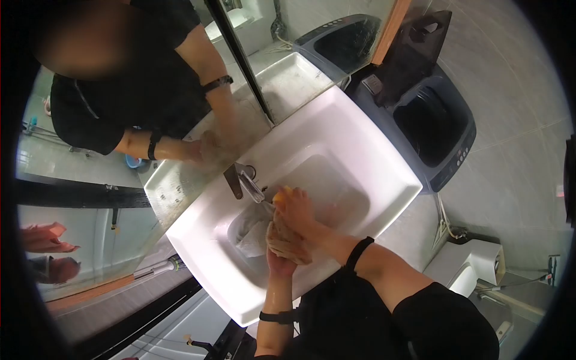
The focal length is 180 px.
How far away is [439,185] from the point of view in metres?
0.518

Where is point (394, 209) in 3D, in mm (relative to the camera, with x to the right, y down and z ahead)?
(309, 93, 527)

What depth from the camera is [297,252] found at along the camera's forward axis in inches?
17.68

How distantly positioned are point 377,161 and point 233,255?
570 mm

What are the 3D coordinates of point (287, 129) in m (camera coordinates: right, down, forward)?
(-0.034, -0.161, 0.571)

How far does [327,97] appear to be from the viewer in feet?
1.828

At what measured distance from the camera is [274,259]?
0.442 metres

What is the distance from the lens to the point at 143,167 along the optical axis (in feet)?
4.496

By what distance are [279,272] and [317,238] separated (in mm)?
134

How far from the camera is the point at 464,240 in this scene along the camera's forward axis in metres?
1.038

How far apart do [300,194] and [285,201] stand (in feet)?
0.161

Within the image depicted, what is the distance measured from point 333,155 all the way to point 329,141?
0.044 metres

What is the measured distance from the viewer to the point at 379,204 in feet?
1.763

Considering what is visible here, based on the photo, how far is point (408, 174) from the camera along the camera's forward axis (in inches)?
20.62

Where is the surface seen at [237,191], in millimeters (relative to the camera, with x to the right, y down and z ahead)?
(-134, 23, 394)

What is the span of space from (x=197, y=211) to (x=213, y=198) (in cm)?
8.2

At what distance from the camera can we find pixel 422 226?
1.243 metres
